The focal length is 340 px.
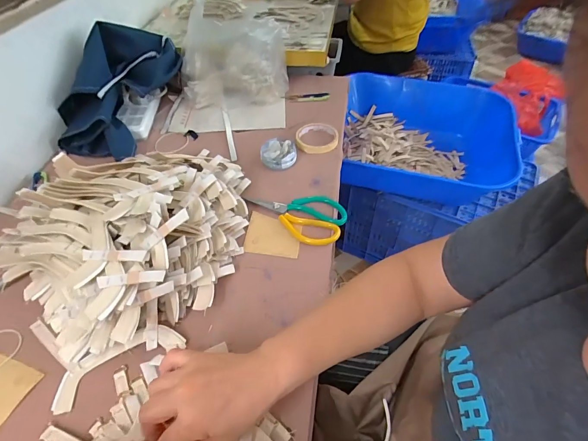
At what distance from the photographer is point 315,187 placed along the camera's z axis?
24.90 inches

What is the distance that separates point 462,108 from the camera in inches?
45.67

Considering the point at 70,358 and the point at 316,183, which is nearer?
the point at 70,358

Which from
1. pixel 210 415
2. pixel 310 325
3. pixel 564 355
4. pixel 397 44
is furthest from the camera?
pixel 397 44

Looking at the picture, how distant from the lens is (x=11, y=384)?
0.413 meters

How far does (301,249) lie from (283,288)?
0.071 m

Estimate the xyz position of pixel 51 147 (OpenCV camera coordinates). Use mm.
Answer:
(-526, -159, 728)

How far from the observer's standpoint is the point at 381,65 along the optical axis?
1231 millimetres

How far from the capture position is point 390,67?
1.236 metres

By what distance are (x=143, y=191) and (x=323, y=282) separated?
28.0 cm

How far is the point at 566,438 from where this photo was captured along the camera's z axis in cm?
20.3

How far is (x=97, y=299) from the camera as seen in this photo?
1.224 ft

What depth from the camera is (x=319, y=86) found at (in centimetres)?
88.8

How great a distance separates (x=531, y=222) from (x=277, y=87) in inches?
27.15

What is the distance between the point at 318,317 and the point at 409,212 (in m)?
0.805

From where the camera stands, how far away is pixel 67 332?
382 millimetres

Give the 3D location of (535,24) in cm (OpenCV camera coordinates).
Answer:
(157.9, -128.5, 220.0)

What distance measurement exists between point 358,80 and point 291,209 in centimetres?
84.5

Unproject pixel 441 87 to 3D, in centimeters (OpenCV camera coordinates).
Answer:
(53.7, -48.4, 122.4)

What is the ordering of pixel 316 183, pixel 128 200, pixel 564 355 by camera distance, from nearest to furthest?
pixel 564 355 < pixel 128 200 < pixel 316 183

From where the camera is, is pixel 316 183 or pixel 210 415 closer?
pixel 210 415

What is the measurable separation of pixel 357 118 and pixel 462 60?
0.817 metres

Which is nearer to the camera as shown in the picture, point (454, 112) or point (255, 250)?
point (255, 250)
